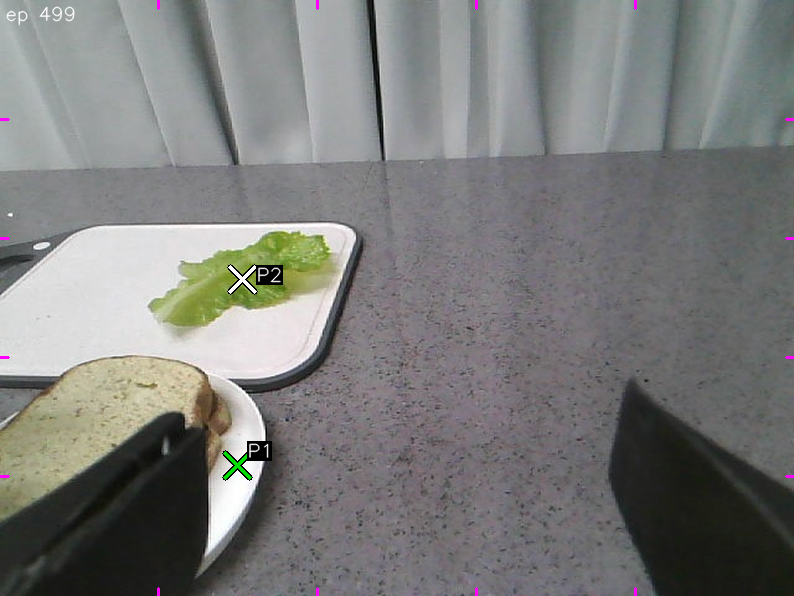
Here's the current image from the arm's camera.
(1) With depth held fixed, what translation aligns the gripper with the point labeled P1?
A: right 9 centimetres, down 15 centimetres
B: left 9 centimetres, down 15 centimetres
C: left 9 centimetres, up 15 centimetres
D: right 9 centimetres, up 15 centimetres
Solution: B
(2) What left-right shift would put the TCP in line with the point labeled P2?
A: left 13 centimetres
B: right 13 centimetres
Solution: A
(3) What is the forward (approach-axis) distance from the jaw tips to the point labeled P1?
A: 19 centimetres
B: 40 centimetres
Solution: A
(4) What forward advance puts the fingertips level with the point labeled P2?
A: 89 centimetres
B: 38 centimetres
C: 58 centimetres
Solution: B
